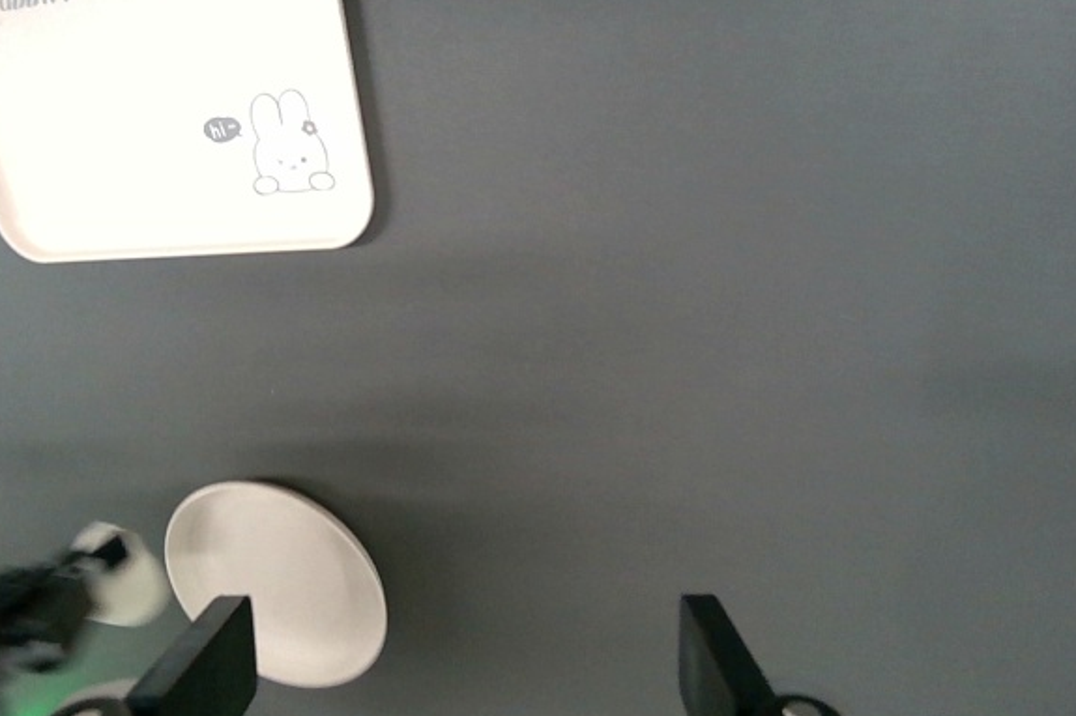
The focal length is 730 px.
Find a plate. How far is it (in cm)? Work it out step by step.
Position in the image: (244, 539)
Edges: (181, 503), (376, 657)
Size in the image = sqrt((376 - 181)**2 + (657 - 503)**2) = 248 px
Actual size ~ 20.1 cm
Depth = focal length * actual size / size in the image = 730 * 20.1 / 248 = 59.2 cm
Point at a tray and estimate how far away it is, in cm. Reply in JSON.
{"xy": [148, 73], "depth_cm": 46.7}
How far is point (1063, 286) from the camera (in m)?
0.383
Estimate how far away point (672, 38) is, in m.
0.385
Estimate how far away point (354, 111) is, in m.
0.441
